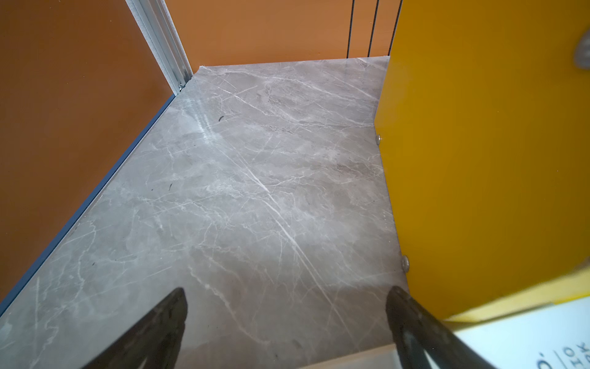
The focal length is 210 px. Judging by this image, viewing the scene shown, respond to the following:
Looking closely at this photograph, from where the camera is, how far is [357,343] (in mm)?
128

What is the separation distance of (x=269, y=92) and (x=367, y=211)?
9.24 inches

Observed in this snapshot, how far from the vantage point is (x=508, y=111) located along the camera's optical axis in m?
0.073

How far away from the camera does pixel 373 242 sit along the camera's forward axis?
6.50 inches

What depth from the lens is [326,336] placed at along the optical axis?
0.432 ft

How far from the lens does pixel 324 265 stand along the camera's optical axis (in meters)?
0.159

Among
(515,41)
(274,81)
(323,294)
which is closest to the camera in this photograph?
(515,41)

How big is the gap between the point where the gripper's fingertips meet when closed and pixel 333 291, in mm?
67

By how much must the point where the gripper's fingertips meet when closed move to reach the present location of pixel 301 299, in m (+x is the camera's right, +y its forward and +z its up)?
(0.011, 0.052, -0.027)

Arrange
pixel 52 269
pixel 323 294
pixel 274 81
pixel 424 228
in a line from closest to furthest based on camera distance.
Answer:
pixel 424 228 < pixel 323 294 < pixel 52 269 < pixel 274 81

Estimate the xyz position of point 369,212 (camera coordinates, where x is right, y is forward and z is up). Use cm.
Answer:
(7.2, 18.2, -2.6)

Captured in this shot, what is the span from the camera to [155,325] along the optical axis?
7.1 cm

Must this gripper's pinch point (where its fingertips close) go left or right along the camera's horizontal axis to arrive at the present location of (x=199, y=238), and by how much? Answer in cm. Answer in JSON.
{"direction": "left", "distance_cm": 7.7}

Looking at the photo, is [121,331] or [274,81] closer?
[121,331]

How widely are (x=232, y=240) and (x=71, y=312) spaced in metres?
0.127

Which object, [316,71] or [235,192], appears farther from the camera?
[316,71]

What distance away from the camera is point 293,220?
18.4cm

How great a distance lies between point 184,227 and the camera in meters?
0.192

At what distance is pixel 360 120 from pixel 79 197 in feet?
1.132

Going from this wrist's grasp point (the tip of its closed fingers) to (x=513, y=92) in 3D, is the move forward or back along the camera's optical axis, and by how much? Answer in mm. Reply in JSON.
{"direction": "back", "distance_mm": 23}

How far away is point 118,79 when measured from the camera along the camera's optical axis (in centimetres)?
29.8

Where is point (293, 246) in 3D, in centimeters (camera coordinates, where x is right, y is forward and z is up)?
(0.4, 17.0, -5.1)

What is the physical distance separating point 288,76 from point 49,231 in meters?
0.354

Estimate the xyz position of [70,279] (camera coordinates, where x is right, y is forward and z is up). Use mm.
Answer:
(-183, 174, -78)

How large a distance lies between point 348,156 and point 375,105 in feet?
0.329

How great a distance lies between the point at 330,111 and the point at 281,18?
198 millimetres

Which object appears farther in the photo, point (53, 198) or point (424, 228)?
point (53, 198)
